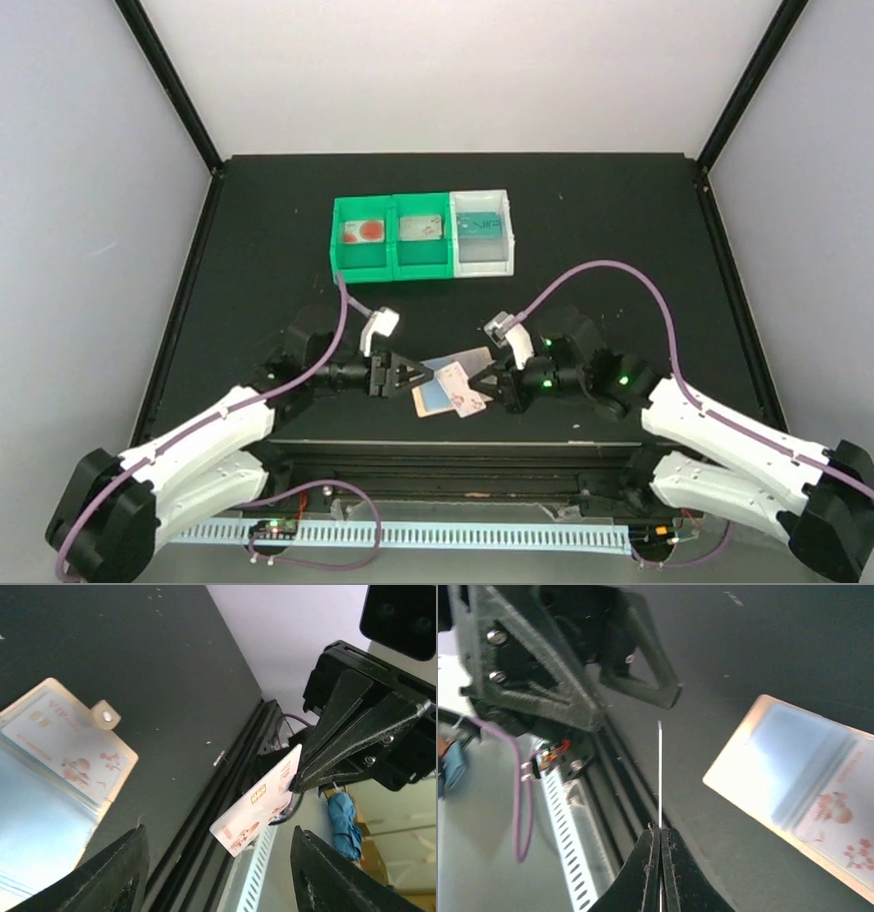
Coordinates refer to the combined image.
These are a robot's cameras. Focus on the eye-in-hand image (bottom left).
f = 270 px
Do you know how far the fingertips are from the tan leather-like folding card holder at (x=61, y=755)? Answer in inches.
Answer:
Approximately 6.5 in.
